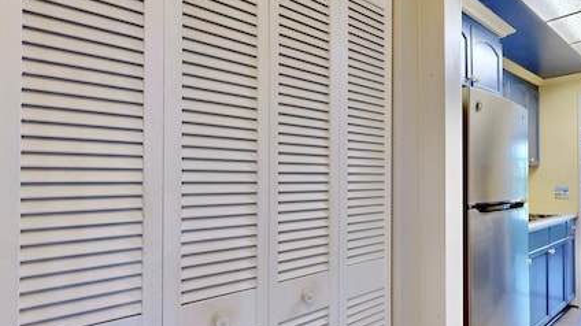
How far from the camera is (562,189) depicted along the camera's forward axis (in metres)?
3.10

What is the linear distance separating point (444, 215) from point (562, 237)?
228cm

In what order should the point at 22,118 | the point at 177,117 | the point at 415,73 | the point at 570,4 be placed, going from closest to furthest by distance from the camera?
the point at 22,118
the point at 177,117
the point at 415,73
the point at 570,4

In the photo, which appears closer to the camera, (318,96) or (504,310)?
(318,96)

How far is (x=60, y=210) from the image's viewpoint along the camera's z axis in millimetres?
743

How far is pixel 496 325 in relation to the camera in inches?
62.1

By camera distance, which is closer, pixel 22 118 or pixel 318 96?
pixel 22 118

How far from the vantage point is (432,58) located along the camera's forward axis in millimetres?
1357

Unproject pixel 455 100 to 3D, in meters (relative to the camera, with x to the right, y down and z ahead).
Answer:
(0.66, -0.25, 1.35)

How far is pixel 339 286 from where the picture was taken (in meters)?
1.15

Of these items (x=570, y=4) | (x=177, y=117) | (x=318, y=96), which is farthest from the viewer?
(x=570, y=4)

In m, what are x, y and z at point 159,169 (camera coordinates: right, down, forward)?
(-0.27, 0.01, 0.84)

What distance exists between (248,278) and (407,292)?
2.37 feet

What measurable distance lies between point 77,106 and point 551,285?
10.6ft

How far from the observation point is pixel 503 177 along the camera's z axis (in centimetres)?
164

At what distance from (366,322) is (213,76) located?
94cm

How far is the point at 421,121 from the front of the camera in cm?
138

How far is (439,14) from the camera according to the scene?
1348 millimetres

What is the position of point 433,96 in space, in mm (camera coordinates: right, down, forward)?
(568, -261, 1346)

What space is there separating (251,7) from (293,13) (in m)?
0.14

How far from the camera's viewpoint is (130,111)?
0.81 m

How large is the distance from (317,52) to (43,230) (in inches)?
31.7

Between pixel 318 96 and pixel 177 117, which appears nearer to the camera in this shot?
pixel 177 117
